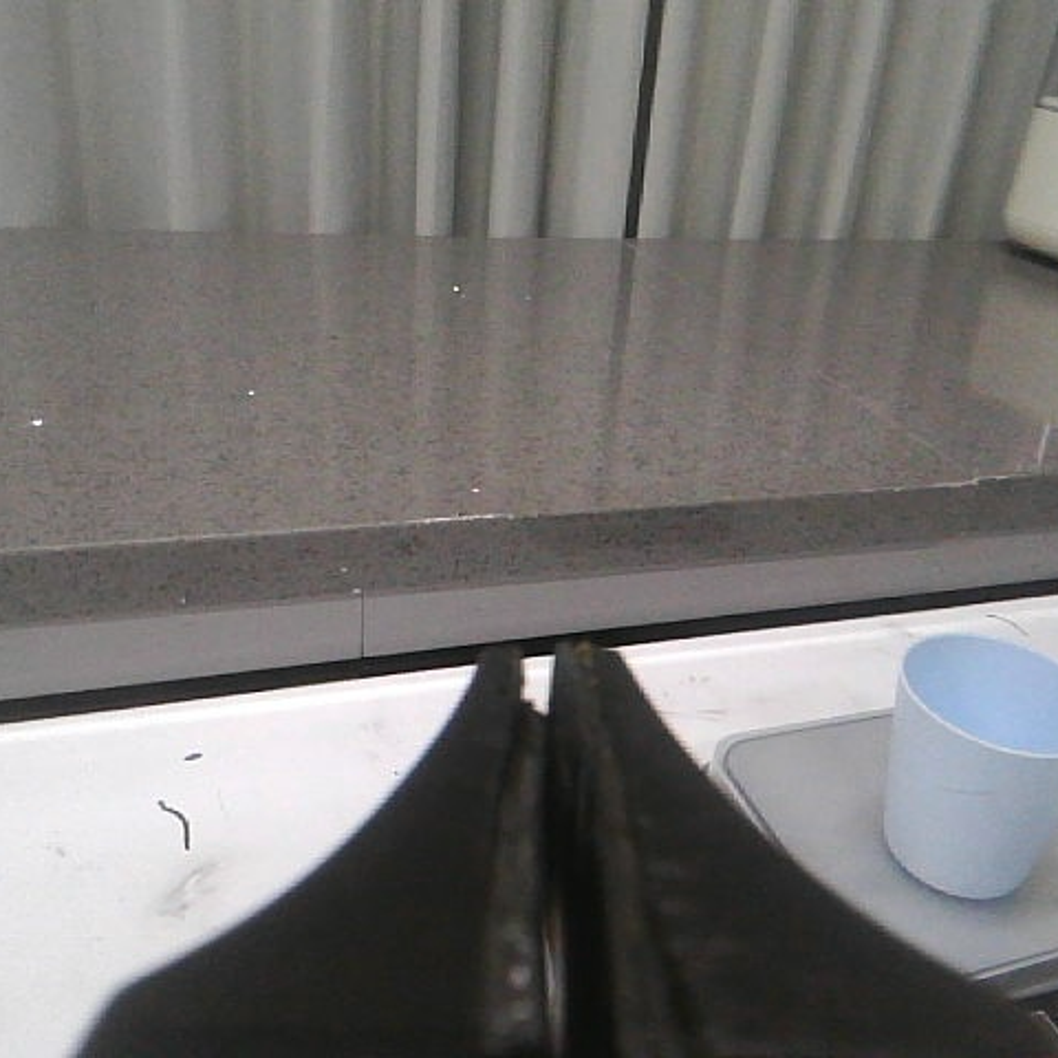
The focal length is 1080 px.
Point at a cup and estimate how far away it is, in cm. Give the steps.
Position in the image: (979, 710)
Edges: (915, 875), (1028, 649)
Size in the image = sqrt((1028 - 915)^2 + (875 - 649)^2) = 253 px
Actual size: about 10.2 cm
Distance from the camera = focal length * actual size / size in the image = 1080 * 10.2 / 253 = 43.5 cm
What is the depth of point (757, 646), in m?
0.65
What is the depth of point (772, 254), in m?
1.19
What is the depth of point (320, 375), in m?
0.74
